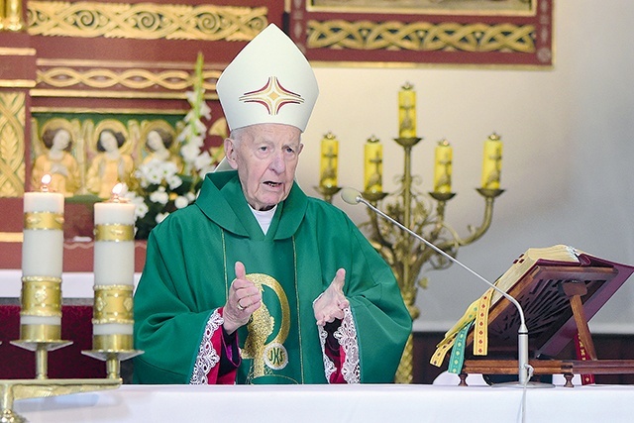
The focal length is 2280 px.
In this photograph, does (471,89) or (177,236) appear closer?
(177,236)

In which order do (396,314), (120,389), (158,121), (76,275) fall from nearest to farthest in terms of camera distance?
(120,389) → (396,314) → (76,275) → (158,121)

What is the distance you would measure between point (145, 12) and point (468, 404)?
233 inches

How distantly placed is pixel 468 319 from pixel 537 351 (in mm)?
358

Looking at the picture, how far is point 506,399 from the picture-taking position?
5.15 m

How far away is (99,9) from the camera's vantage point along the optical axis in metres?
10.7

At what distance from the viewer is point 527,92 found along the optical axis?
11305 millimetres

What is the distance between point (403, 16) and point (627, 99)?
1.20m

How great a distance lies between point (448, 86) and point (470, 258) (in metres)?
0.85

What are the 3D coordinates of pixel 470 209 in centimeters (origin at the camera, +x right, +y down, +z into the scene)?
(76, -1, 1126)

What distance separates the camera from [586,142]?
11.4 metres

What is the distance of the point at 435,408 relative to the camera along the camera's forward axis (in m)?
5.13

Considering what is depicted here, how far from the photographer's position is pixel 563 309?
6.10 m

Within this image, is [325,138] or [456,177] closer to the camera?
[325,138]

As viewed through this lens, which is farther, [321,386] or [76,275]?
[76,275]

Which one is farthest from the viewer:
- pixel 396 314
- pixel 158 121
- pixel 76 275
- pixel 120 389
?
pixel 158 121

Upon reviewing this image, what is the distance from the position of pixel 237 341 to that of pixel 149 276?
16.3 inches

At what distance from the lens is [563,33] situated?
11318 mm

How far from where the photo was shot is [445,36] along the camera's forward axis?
11.2 meters

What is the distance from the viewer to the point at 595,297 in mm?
6139

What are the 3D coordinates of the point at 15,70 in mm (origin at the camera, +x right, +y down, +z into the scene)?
(-1326, -618, 10026)

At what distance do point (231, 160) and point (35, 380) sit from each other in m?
2.54

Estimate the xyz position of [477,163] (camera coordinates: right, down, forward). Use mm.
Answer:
(794, -235, 11258)
